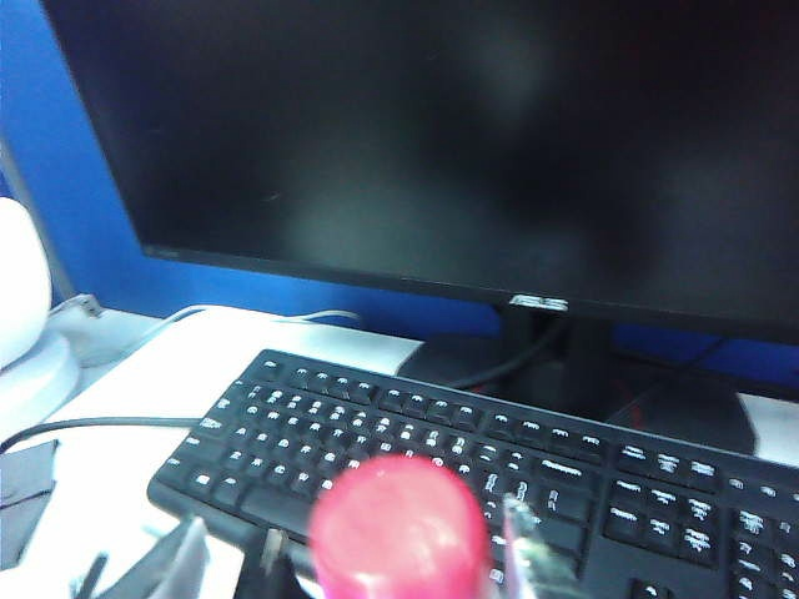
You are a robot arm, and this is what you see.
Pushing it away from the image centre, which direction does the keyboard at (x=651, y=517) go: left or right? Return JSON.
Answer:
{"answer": "right"}
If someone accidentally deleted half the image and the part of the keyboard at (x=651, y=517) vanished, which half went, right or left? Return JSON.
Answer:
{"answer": "right"}
